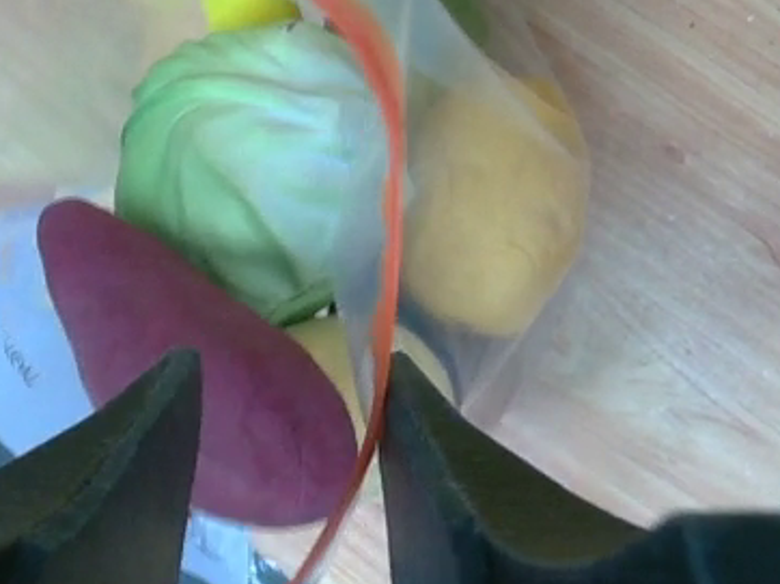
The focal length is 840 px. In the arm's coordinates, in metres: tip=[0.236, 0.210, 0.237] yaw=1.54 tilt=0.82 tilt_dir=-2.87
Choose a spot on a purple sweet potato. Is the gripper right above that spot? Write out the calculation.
Purple sweet potato: pixel (279, 449)
Where the gripper would land: (413, 294)
Offset right in the picture ≈ -0.011 m
Offset up in the picture ≈ -0.022 m
Picture right, in the arm's axes = (cos(yaw), sin(yaw)) = (cos(1.54), sin(1.54)) = (0.031, 1.000)
Picture up, in the arm's axes = (-sin(yaw), cos(yaw)) = (-1.000, 0.031)
Move = offset right · picture right + offset up · picture up = -0.011 · (0.031, 1.000) + (-0.022) · (-1.000, 0.031) = (0.022, -0.012) m
New position = tip + move = (0.236, 0.210) + (0.022, -0.012) = (0.258, 0.198) m
Length of the move = √(0.022² + (-0.012)²) = 0.025 m
Lined up (within 0.02 m)? 0.025 ≥ 0.02, so no
